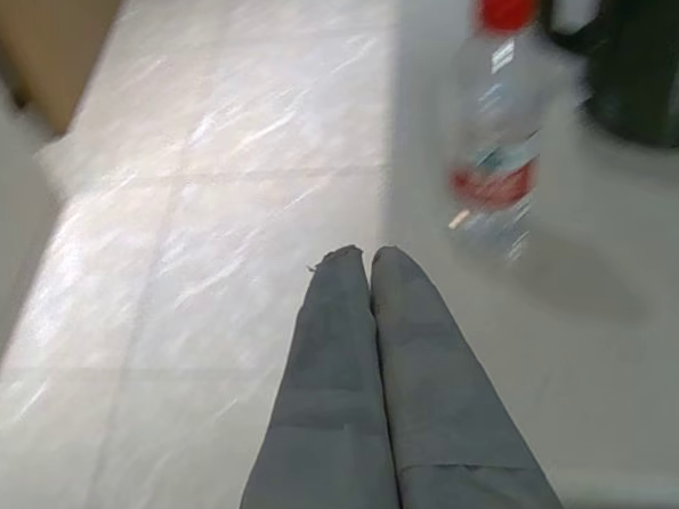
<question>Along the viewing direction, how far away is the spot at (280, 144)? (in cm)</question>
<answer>Approximately 202.6 cm.</answer>
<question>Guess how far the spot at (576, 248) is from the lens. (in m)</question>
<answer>Its depth is about 0.584 m.</answer>
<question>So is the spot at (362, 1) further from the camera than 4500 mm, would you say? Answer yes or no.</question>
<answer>no</answer>
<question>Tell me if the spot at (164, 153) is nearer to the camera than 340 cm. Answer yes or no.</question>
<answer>yes</answer>
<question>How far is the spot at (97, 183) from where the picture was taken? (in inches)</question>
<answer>About 80.0 in from the camera.</answer>
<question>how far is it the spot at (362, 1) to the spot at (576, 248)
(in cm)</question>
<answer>198.8 cm</answer>
